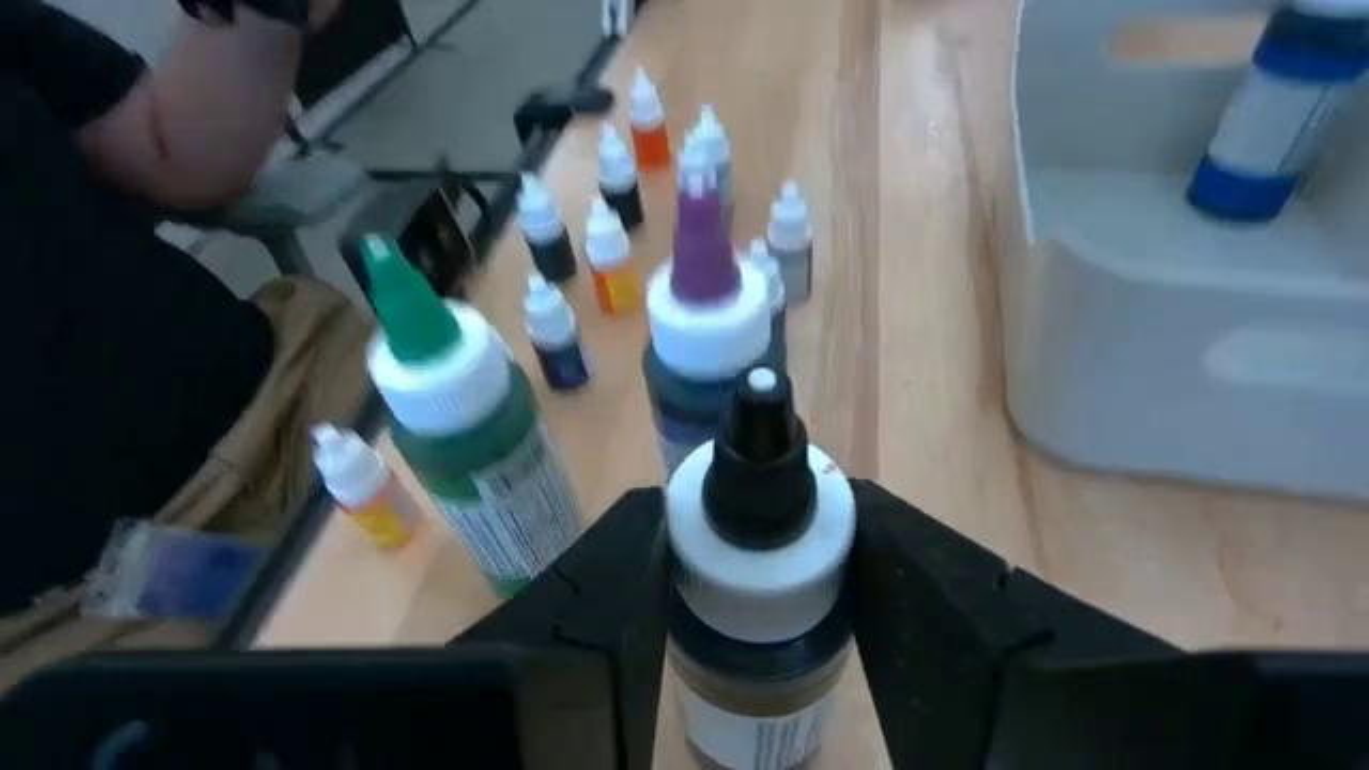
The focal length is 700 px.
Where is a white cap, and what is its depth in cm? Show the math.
Location: (349, 463)
Edge pixels: (330, 425), (368, 499)
Size in the image = sqrt((368 - 330)**2 + (499 - 425)**2) = 83 px
Physical size ~ 2.5 cm
Distance from the camera = focal length * physical size / size in the image = 700 * 2.5 / 83 = 21.1 cm
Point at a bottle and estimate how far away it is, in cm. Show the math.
Location: (467, 430)
Edge pixels: (394, 444), (517, 365)
Size in the image = sqrt((517 - 394)**2 + (444 - 365)**2) = 146 px
Physical size ~ 3.2 cm
Distance from the camera = focal length * physical size / size in the image = 700 * 3.2 / 146 = 15.3 cm
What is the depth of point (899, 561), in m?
0.082
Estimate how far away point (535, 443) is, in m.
0.167
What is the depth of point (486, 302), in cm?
31.2
